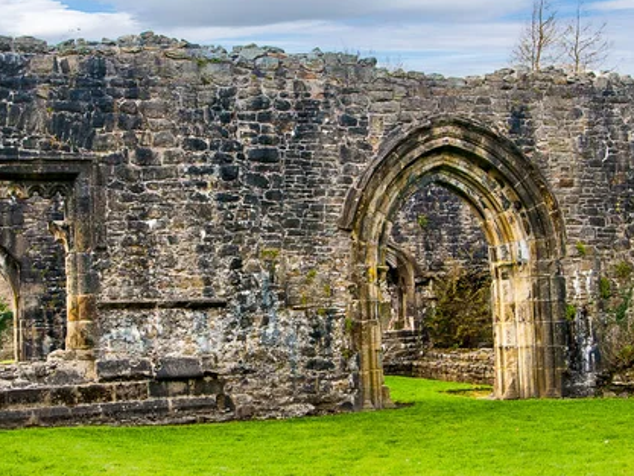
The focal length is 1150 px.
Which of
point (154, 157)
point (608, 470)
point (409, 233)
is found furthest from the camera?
point (409, 233)

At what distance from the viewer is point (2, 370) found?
39.4ft

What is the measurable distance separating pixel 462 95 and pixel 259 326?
3913 millimetres

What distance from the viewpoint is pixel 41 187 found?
1257cm

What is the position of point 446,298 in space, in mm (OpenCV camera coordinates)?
(2497, 1177, 22296)

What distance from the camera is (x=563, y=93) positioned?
1494cm

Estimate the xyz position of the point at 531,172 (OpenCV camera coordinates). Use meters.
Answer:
(2.72, -0.83, 14.73)

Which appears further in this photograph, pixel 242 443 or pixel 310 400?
pixel 310 400

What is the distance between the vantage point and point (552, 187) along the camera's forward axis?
583 inches

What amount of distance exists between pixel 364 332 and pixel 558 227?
305cm

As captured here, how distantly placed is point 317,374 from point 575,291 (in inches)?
146

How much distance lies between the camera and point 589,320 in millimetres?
14918

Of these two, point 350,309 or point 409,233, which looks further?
point 409,233

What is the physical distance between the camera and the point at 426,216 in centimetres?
2246

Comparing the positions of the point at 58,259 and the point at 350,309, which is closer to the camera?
the point at 350,309

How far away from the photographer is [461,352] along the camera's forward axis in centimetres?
2122

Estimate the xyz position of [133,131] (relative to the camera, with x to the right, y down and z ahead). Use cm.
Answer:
(-205, -119, 1276)

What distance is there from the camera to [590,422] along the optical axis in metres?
11.9

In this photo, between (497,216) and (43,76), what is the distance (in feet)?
19.9

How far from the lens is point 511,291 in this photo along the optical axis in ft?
49.2

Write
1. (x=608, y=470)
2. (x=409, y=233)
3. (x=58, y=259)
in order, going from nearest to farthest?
(x=608, y=470), (x=58, y=259), (x=409, y=233)

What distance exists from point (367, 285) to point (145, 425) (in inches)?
126

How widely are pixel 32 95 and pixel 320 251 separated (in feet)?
12.3
